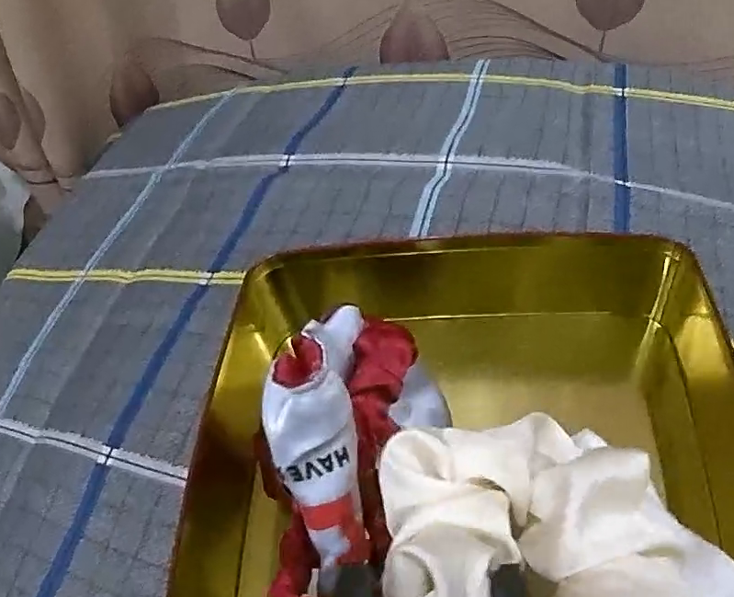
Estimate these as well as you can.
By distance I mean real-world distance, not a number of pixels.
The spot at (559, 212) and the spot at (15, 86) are 46.6 centimetres apart.
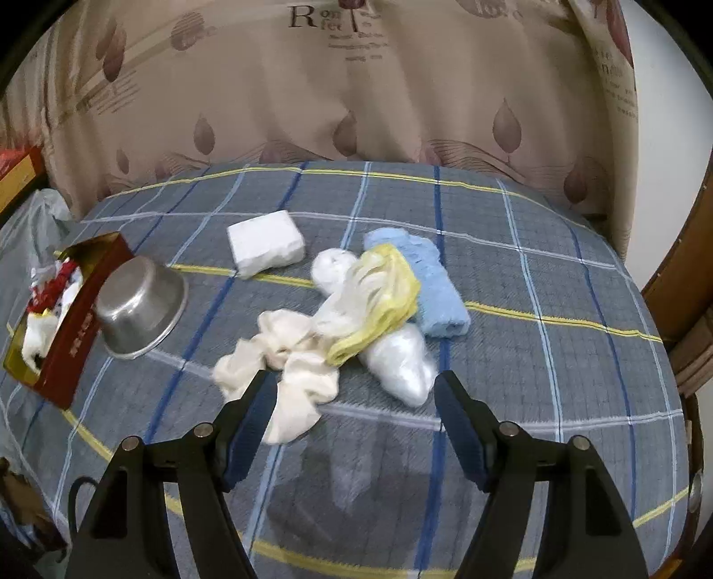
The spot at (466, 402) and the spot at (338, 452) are 10.8 centimetres apart.
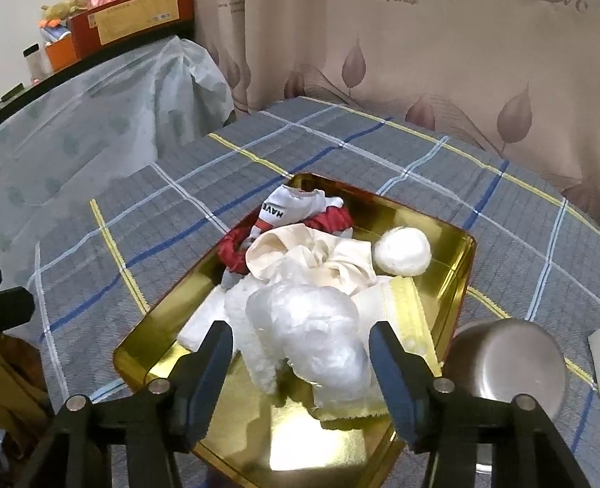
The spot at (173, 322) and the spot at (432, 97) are 47.3 centimetres apart.
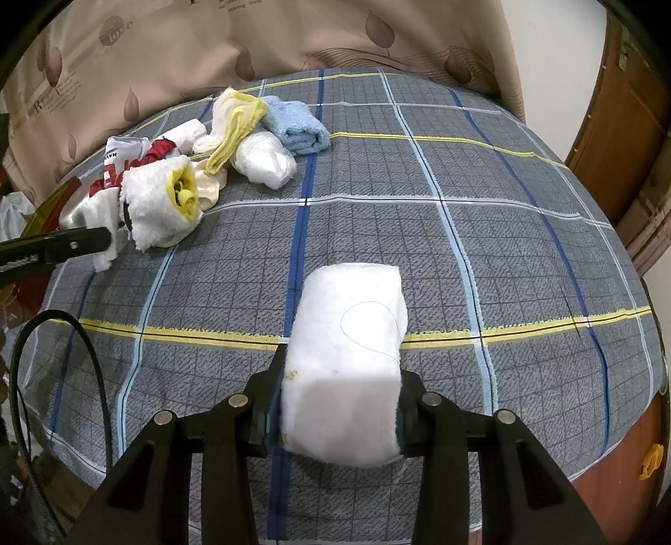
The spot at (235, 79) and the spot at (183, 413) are 55.1 centimetres apart.
